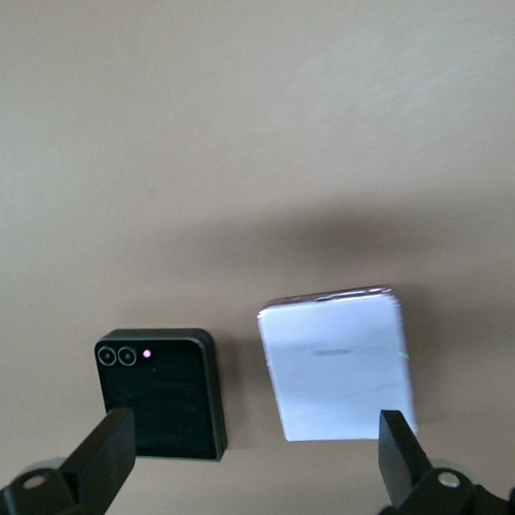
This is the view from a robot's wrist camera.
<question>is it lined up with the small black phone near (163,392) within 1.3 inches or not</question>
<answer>No.</answer>
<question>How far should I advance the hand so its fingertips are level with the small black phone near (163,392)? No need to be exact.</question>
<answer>Roughly 8 centimetres.</answer>
